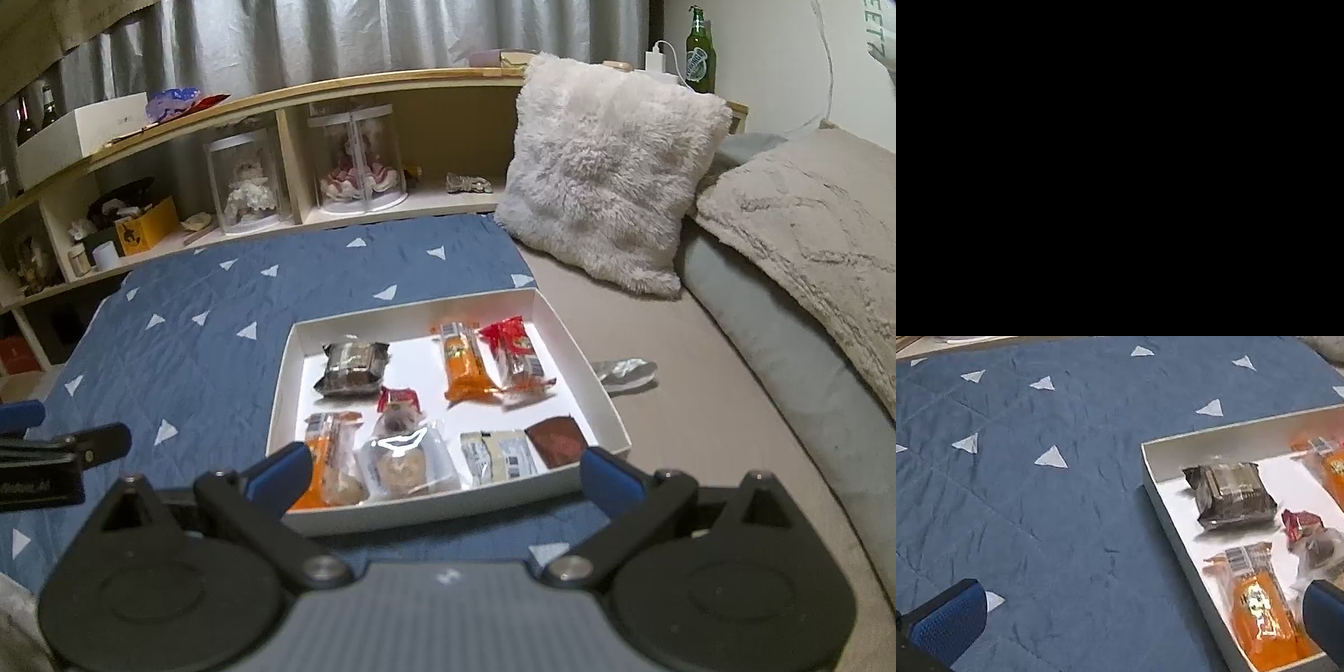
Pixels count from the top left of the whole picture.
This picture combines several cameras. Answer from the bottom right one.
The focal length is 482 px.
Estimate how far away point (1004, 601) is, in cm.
37.5
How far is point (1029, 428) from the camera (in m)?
0.556
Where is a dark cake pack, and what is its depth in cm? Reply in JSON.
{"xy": [1230, 495], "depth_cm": 42.6}
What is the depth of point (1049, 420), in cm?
56.7
